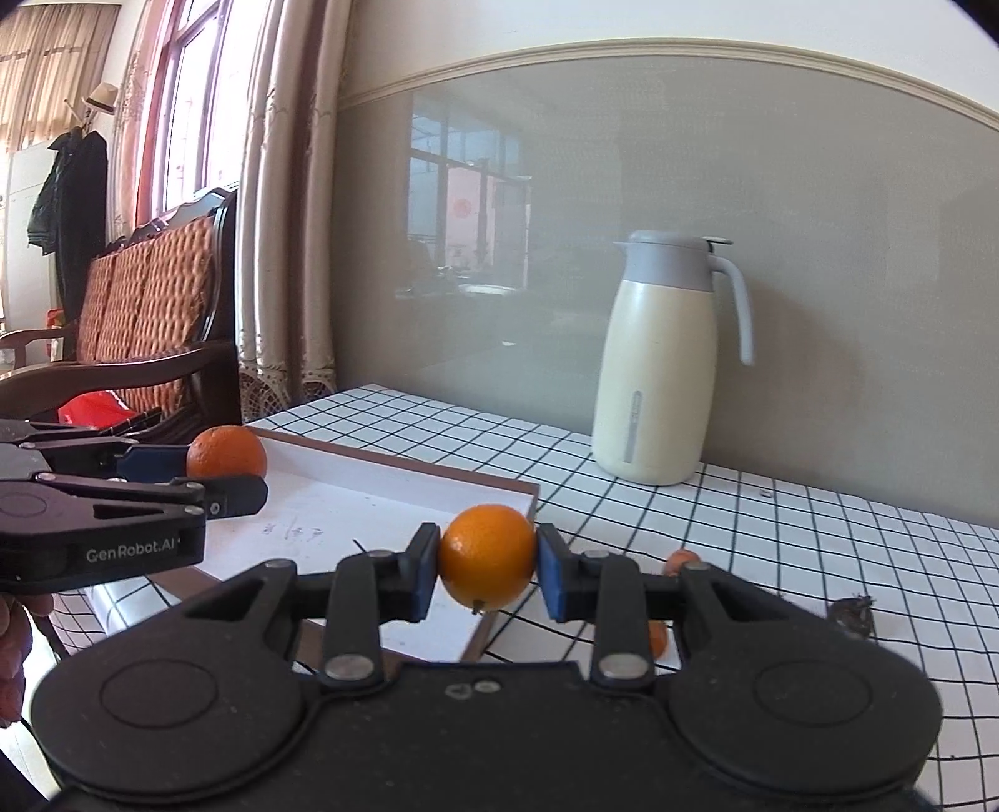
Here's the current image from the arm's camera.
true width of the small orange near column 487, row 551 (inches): 1.1
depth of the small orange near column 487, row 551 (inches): 4.9
